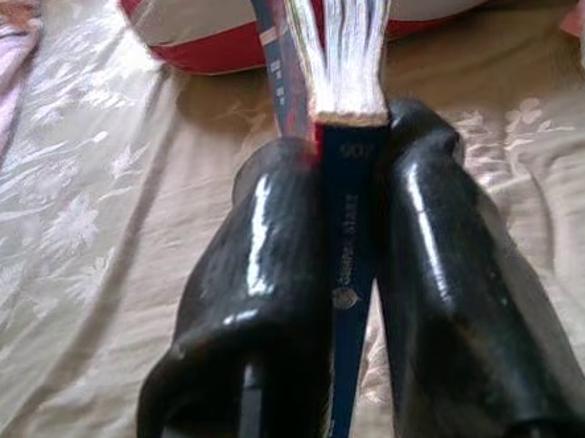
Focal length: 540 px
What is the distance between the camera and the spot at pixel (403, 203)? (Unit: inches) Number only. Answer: 2.7
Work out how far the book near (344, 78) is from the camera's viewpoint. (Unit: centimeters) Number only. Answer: 8.2
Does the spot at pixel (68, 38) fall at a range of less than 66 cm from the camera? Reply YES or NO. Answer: NO.
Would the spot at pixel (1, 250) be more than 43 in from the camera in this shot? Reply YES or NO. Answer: NO.
